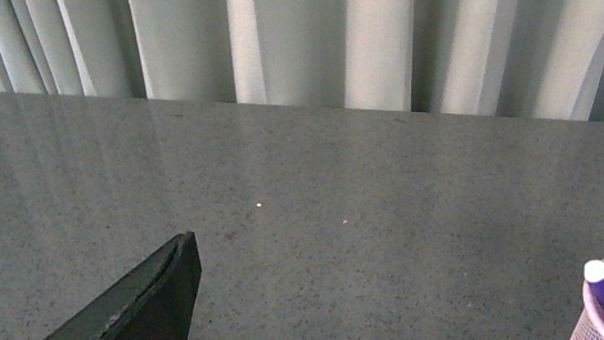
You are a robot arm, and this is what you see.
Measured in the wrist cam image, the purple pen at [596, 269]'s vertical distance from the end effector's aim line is 14 cm down.
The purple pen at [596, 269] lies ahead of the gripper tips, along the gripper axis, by 14 cm.
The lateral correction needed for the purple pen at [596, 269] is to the right.
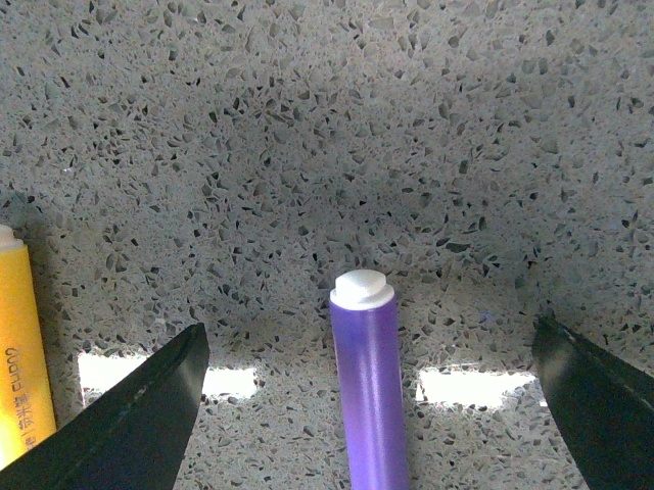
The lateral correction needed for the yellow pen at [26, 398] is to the left.
